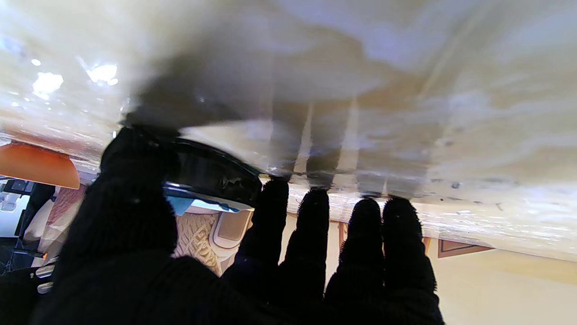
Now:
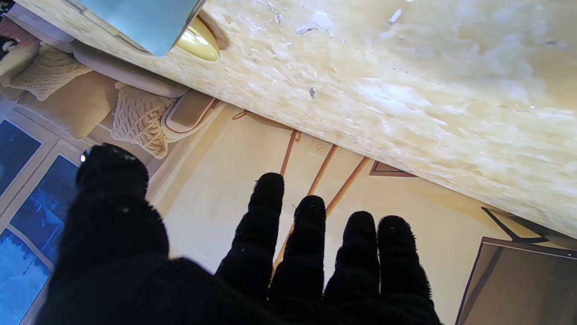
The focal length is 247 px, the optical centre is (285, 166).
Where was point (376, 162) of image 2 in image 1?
[440, 241]
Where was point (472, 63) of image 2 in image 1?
[561, 232]
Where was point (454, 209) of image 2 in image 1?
[553, 278]
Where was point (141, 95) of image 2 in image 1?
[187, 218]
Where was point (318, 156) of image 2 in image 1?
hidden
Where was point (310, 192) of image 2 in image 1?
hidden
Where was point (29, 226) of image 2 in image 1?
out of view
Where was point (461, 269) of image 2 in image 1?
out of view
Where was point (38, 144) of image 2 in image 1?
hidden
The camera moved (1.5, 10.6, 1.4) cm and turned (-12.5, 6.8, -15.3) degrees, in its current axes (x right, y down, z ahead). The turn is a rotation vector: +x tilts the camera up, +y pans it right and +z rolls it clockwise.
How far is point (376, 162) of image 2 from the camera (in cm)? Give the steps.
In image 1: (440, 241)
Lens distortion: small
Corrected for the turn = (440, 241) rotated by (12.5, -6.8, 15.3) degrees = (380, 213)
Parallax in y = 213 - 162 = 51 px
Pixels from centre = 213 - 166 = 47 px
Depth = (focal length * move down - pixels from centre * move ahead) / parallax = (247 * 10.6 - 47 * 1.4) / 51 = (2618.2 - 65.8) / 51 = 2552.4 / 51 = 50.0 cm
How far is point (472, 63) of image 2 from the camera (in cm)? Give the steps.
In image 1: (561, 232)
Lens distortion: too large to triangulate
Depth by eye: about 14.9 cm
